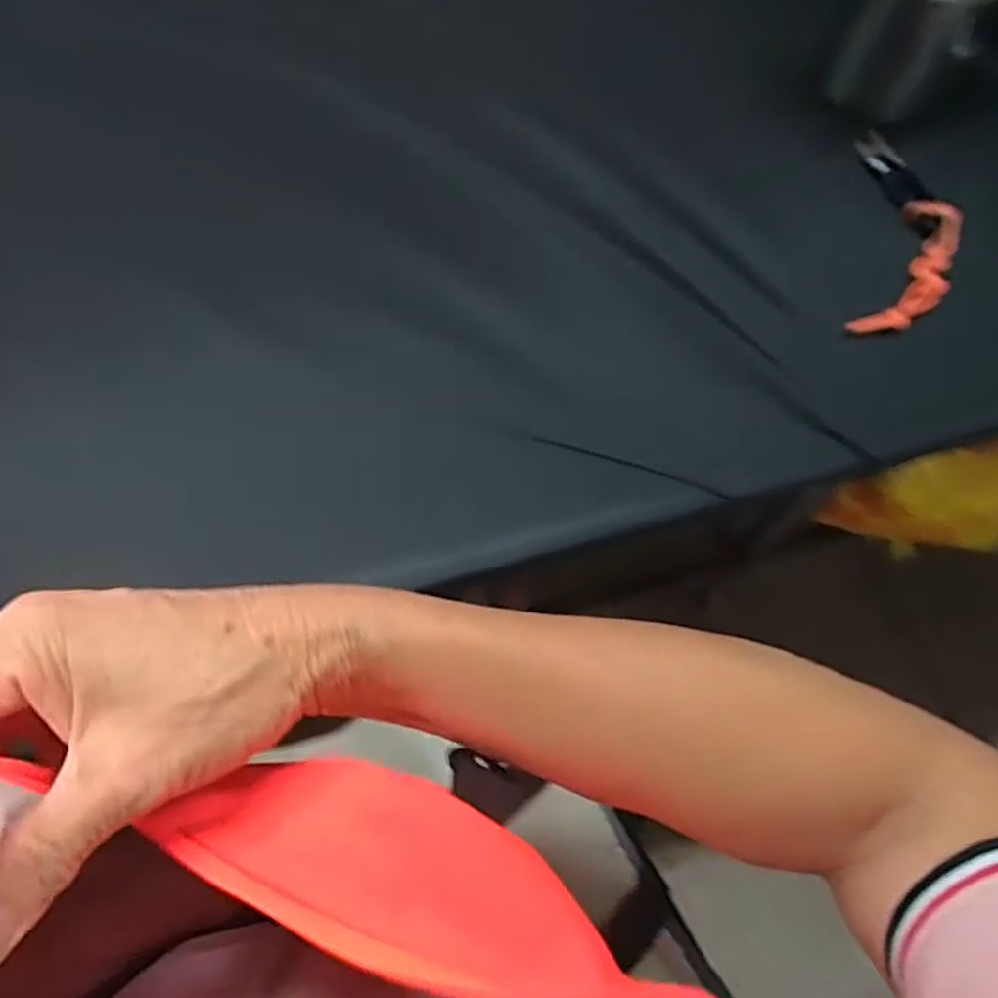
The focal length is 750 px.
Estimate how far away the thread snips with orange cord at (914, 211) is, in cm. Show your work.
Edges: (871, 130), (861, 336)
Physical size ≈ 13.1 cm
Size in pixels = √((871 - 861)² + (336 - 130)²) = 206 px
Distance from the camera = focal length × physical size / size in pixels = 750 × 13.1 / 206 = 47.7 cm
